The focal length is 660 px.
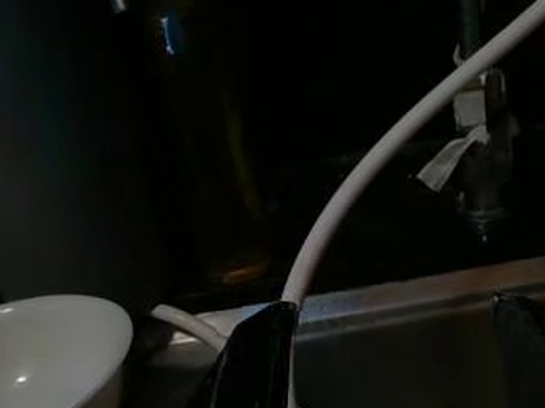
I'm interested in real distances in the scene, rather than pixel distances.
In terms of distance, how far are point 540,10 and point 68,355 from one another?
1.050 feet

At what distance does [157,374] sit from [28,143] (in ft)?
0.591

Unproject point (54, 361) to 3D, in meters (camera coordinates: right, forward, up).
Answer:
(-0.121, 0.386, -0.088)

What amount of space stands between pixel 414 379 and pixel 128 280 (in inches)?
8.55

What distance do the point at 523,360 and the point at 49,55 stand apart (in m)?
0.384

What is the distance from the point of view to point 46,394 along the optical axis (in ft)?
1.251

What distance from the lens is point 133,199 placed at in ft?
1.570

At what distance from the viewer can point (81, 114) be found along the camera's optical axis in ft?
1.438

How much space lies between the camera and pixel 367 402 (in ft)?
1.589

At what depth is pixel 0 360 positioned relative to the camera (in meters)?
0.400

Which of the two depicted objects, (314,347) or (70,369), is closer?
(70,369)

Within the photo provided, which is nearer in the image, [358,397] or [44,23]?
[44,23]

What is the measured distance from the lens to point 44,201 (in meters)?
0.443

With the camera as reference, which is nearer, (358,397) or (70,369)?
(70,369)

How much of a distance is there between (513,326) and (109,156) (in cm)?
39.1

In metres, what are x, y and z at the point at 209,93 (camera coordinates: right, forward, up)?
(-0.043, 0.473, 0.078)

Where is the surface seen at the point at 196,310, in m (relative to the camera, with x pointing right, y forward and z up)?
(-0.056, 0.504, -0.078)

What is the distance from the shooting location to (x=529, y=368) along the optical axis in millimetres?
89

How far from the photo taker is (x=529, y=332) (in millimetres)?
90

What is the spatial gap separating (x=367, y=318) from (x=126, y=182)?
7.60 inches

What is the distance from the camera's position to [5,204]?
445mm
